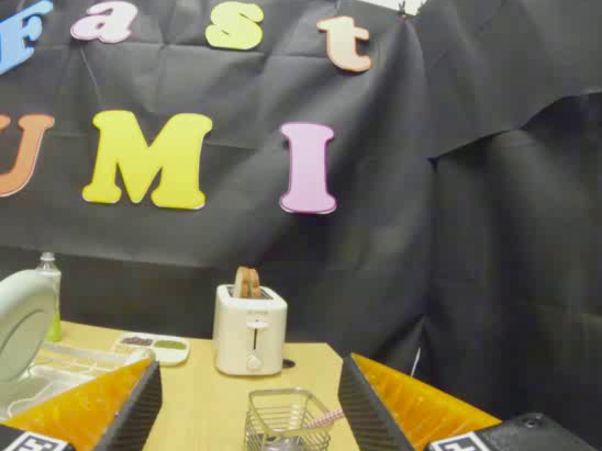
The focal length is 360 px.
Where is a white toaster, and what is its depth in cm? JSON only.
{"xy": [248, 325], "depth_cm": 58.4}
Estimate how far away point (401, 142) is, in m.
1.001
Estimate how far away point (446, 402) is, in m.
0.092
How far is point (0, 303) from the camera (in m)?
0.291
